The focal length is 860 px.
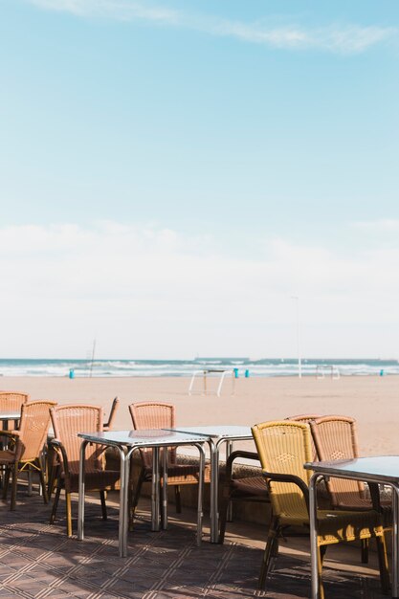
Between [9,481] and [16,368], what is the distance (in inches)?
2614

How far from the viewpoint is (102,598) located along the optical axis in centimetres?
494

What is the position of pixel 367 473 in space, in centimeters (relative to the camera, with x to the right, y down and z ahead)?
(90, 93, 461)

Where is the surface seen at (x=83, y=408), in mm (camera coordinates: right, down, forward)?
(-1009, 947, 7480)

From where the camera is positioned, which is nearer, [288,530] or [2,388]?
[288,530]

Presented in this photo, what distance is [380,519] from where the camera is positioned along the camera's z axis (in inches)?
203

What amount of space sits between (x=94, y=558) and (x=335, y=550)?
176 cm

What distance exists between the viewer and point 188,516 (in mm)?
7844

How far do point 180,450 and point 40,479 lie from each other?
1.41m

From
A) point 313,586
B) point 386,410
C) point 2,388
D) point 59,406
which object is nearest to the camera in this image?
point 313,586

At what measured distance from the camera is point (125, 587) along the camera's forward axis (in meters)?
5.20

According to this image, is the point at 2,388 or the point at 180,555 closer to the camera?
the point at 180,555

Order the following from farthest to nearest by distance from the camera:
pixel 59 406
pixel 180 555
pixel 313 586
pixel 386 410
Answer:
pixel 386 410, pixel 59 406, pixel 180 555, pixel 313 586

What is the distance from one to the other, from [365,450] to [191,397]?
710 inches

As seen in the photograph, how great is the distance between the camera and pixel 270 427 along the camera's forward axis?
5430mm

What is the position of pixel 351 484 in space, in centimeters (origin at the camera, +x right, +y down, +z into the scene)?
(102, 125, 578)

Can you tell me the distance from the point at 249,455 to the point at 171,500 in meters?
2.01

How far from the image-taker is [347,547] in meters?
6.39

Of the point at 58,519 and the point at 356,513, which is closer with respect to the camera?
the point at 356,513

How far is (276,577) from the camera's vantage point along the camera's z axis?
5.52 meters

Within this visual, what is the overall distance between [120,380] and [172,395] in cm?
1559

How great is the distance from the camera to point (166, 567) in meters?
5.74

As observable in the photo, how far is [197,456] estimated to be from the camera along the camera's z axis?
26.4ft
